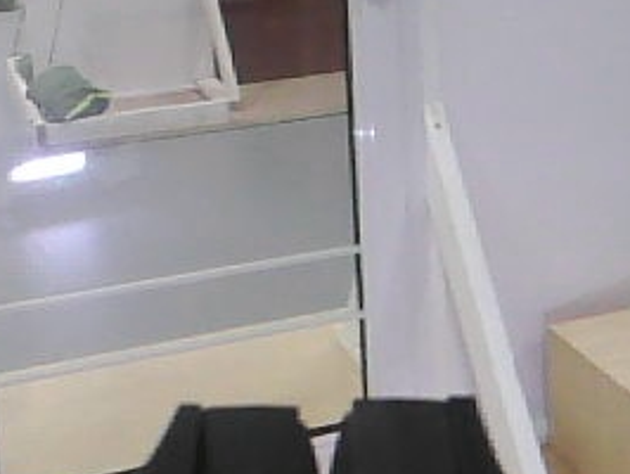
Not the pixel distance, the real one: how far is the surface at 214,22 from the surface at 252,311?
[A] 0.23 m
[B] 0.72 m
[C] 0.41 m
[C] 0.41 m
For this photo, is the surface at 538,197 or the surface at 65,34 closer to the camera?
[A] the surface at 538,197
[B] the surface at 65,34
[B] the surface at 65,34
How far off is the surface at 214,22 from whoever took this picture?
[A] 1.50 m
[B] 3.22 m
[A] 1.50 m
